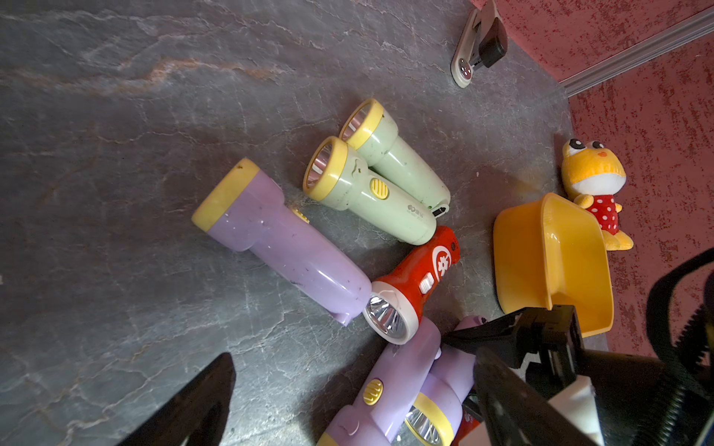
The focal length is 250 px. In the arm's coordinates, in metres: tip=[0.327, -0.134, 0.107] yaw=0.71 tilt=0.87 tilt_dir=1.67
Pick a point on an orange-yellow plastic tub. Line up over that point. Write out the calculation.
Orange-yellow plastic tub: at (517, 269)
Spot straight below the gripper: (276, 325)
Error right in the image ~ 0.273 m
Error up in the image ~ 0.037 m
Image right, in the arm's axes = (cos(yaw), sin(yaw)) = (cos(0.71), sin(0.71)) = (0.758, 0.652)
Image up, in the arm's axes = (-sin(yaw), cos(yaw)) = (-0.652, 0.758)
Move = error right * image right + error up * image up = 0.273 * (0.758, 0.652) + 0.037 * (-0.652, 0.758) = (0.183, 0.206) m
Target = tip + move = (0.327, -0.134) + (0.183, 0.206) = (0.510, 0.072) m
Length of the move = sqrt(0.183**2 + 0.206**2) = 0.276 m
Lined up before moving (within 0.02 m)? 0.276 >= 0.02, so no
